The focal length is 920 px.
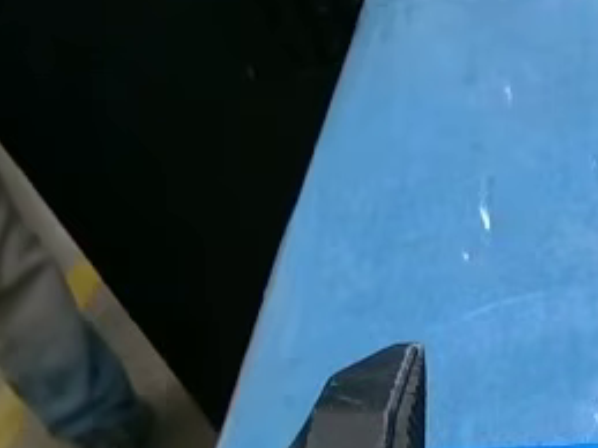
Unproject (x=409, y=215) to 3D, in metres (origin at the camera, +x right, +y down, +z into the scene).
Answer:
(0.037, -0.002, 0.307)

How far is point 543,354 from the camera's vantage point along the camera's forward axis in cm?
23.1

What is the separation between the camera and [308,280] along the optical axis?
11.80 inches

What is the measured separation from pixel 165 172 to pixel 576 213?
0.61 metres

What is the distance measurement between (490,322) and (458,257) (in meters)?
0.03

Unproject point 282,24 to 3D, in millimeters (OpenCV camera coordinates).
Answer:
(-10, -143, 682)

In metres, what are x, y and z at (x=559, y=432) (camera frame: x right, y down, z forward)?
(0.062, 0.050, 0.209)

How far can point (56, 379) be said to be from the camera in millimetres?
1359

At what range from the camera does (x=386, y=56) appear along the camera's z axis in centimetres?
41.1

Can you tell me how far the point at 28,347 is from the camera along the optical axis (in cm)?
131.3

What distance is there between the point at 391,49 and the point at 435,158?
0.332 ft

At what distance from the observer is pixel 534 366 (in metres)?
0.23

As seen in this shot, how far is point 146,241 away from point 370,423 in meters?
0.82

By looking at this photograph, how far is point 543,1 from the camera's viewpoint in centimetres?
39.3

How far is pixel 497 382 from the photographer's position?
0.23 metres

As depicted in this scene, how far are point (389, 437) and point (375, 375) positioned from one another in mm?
12

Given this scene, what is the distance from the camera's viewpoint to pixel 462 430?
0.728 feet
